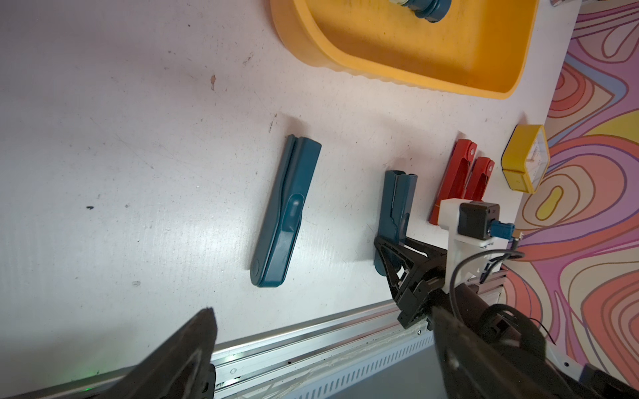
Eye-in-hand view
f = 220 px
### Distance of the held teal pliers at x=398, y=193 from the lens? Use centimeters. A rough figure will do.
29

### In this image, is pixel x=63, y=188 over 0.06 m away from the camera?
Yes

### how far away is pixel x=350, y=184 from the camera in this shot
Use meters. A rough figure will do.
0.28

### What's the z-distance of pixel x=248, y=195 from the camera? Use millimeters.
214

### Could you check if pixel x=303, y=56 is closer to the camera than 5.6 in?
No

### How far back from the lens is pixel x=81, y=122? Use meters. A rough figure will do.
0.15

